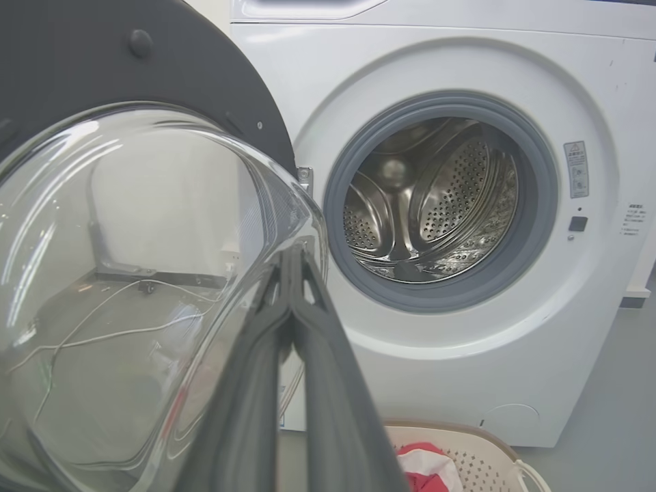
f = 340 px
| the surface at (367,343) → the surface at (115,91) length | 51 centimetres |
| the surface at (548,171) → the surface at (485,369) length | 34 centimetres |
| the surface at (526,241) → the surface at (87,56) length | 57 centimetres |
| the surface at (548,171)/the surface at (87,56) farther from lens | the surface at (548,171) |
| viewer distance to the surface at (367,343) | 58 centimetres |
| which nearer the surface at (115,91) or the surface at (526,241) | the surface at (115,91) |
| the surface at (306,175) z-depth | 48 centimetres |
| depth to the surface at (485,369) | 59 centimetres |
